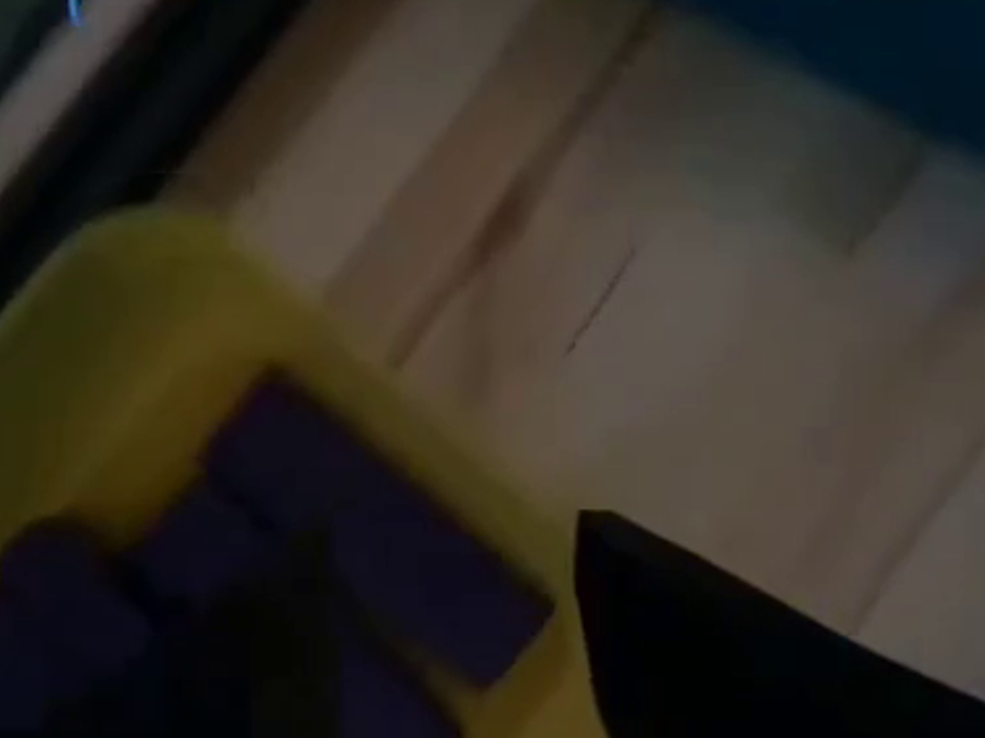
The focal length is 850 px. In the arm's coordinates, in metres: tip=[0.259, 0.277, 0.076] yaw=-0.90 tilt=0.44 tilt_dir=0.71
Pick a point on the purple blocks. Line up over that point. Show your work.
Purple blocks: pixel (374, 560)
Where the gripper would land: (442, 527)
Gap right in the picture ~ -0.012 m
Gap up in the picture ~ -0.006 m
Picture right, in the arm's axes = (cos(yaw), sin(yaw)) = (cos(-0.90), sin(-0.90)) = (0.622, -0.783)
Picture up, in the arm's axes = (-sin(yaw), cos(yaw)) = (0.783, 0.622)
Move = gap right * picture right + gap up * picture up = -0.012 * (0.622, -0.783) + (-0.006) * (0.783, 0.622) = (-0.012, 0.006) m
New position = tip + move = (0.259, 0.277) + (-0.012, 0.006) = (0.247, 0.283) m
Length of the move = sqrt((-0.012)**2 + 0.006**2) = 0.013 m
Lined up before the move (within 0.02 m)? 0.013 < 0.02, so yes
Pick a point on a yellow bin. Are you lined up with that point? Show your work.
Yellow bin: pixel (9, 421)
Where the gripper would land: (442, 527)
Gap right in the picture ~ -0.086 m
Gap up in the picture ~ 0.021 m
Picture right, in the arm's axes = (cos(yaw), sin(yaw)) = (cos(-0.90), sin(-0.90)) = (0.622, -0.783)
Picture up, in the arm's axes = (-sin(yaw), cos(yaw)) = (0.783, 0.622)
Move = gap right * picture right + gap up * picture up = -0.086 * (0.622, -0.783) + 0.021 * (0.783, 0.622) = (-0.037, 0.080) m
New position = tip + move = (0.259, 0.277) + (-0.037, 0.080) = (0.222, 0.357) m
Length of the move = sqrt((-0.037)**2 + 0.080**2) = 0.088 m
Lined up (within 0.02 m)? 0.088 >= 0.02, so no
